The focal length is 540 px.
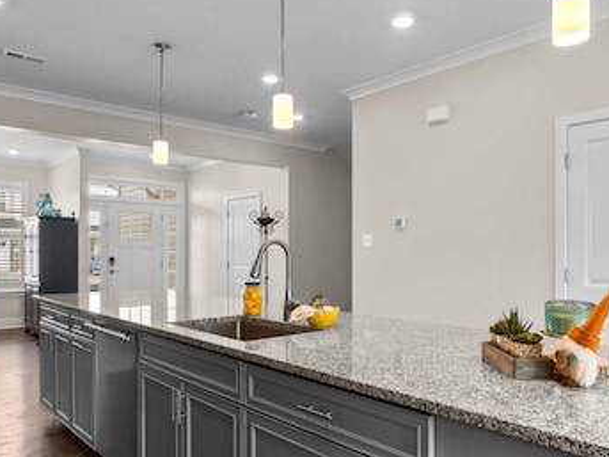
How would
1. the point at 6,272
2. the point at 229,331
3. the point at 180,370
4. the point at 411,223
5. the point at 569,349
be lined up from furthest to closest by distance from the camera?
the point at 6,272
the point at 411,223
the point at 229,331
the point at 180,370
the point at 569,349

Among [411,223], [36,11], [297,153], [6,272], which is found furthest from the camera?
[6,272]

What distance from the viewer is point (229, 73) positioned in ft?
14.8

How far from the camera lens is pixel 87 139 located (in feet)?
17.4

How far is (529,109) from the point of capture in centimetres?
362

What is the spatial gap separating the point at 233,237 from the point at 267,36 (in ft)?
15.4

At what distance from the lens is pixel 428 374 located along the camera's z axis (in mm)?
1357

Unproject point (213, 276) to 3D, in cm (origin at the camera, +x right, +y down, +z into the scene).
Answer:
(-143, 79, 855)

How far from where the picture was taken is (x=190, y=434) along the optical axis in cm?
197

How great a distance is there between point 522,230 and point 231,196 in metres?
5.27

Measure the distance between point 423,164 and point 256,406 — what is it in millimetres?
3064

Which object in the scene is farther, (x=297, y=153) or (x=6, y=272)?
(x=6, y=272)

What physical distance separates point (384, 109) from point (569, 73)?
1.60 m

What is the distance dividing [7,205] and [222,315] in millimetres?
7039

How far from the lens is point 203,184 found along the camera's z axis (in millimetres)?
8849

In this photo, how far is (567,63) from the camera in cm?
344

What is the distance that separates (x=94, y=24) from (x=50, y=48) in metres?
0.62

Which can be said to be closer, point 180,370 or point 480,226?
point 180,370

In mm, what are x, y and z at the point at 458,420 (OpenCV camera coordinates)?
(316, 394, 1061)

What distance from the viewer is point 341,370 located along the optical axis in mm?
1401

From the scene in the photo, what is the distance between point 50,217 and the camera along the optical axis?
721 centimetres

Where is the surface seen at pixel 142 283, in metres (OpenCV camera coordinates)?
(-2.67, 0.94, 8.92)

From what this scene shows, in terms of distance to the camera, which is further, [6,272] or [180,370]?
[6,272]
